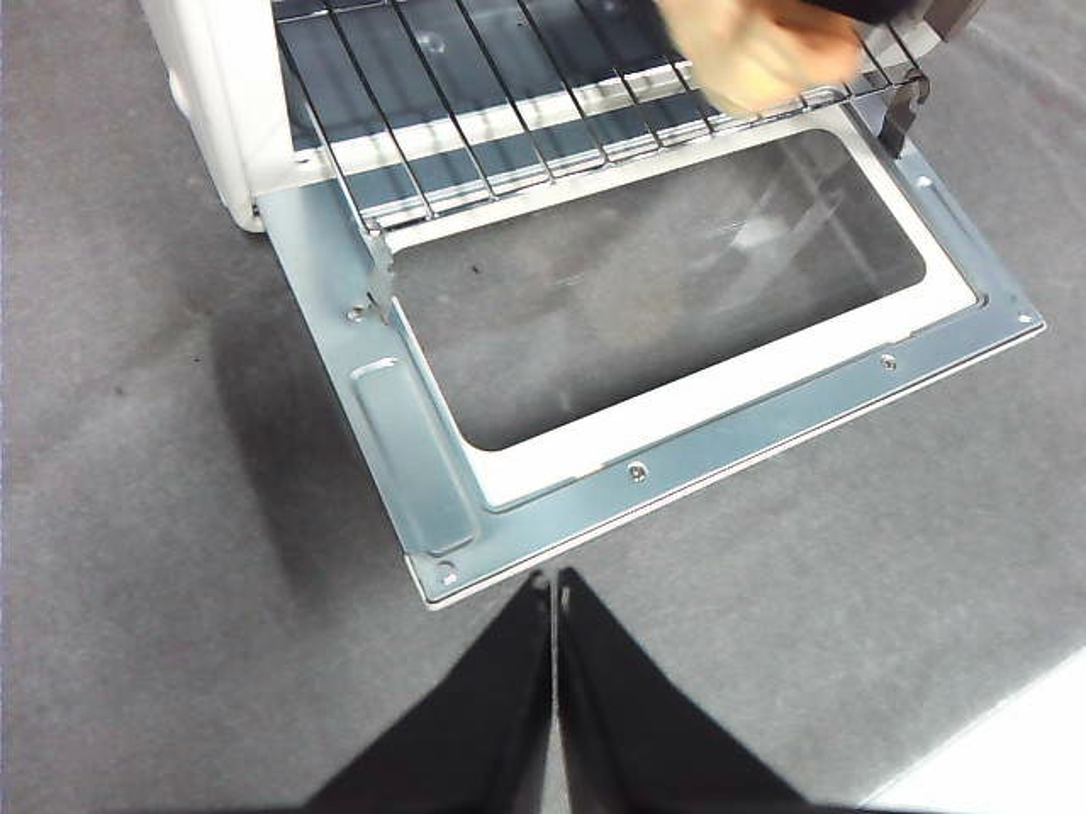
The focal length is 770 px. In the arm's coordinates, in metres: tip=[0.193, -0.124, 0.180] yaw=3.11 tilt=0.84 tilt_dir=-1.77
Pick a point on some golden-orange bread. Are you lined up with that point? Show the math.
Golden-orange bread: at (755, 51)
Spot straight below the gripper: (477, 687)
Error right in the picture ~ 0.068 m
Error up in the picture ~ 0.171 m
Picture right, in the arm's axes = (cos(yaw), sin(yaw)) = (cos(3.11), sin(3.11)) = (-1.000, 0.032)
Picture up, in the arm's axes = (-sin(yaw), cos(yaw)) = (-0.032, -1.000)
Move = error right * picture right + error up * picture up = 0.068 * (-1.000, 0.032) + 0.171 * (-0.032, -1.000) = (-0.073, -0.169) m
Target = tip + move = (0.193, -0.124) + (-0.073, -0.169) = (0.120, -0.293) m
Distance to move = sqrt((-0.073)**2 + (-0.169)**2) = 0.184 m
Lined up (within 0.02 m)? 0.184 >= 0.02, so no
